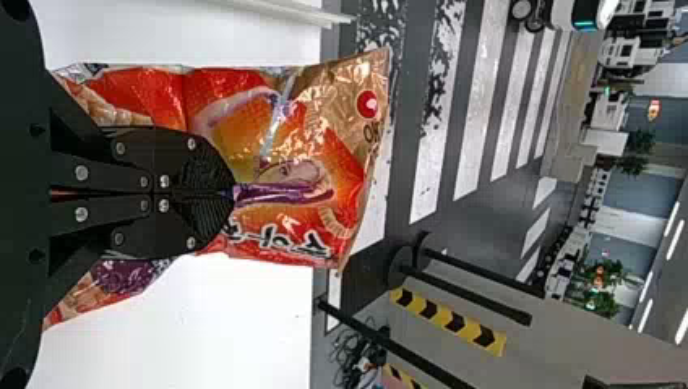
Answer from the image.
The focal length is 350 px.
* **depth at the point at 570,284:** 8543 mm
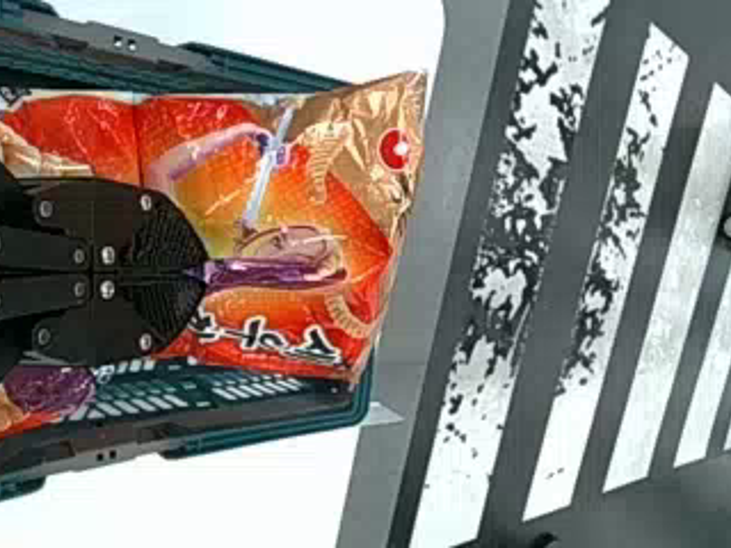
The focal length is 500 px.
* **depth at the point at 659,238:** 2483 mm
